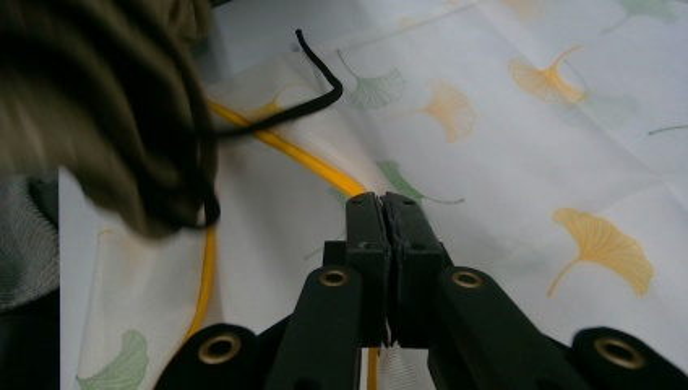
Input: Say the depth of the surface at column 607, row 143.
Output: 22.1 cm
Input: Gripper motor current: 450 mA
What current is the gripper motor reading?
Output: The gripper motor current reads 450 mA.
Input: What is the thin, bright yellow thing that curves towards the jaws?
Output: A cord or cable
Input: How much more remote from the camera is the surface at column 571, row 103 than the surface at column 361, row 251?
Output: 16.2 cm
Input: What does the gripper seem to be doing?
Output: Gripping or handling a yellow cord
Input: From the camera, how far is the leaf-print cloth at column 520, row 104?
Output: 24.3 cm
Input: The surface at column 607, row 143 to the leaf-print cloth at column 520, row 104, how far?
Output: 5.8 cm
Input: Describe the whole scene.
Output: A black gripper with brass-coloured rings at its joints reaches over a white cloth printed with yellow and green ginkgo leaves. A yellow cord runs across the cloth to the gripper's jaws. At the upper left is a blurry, olive-brown, fabric-like item with a thin black cord sticking out.
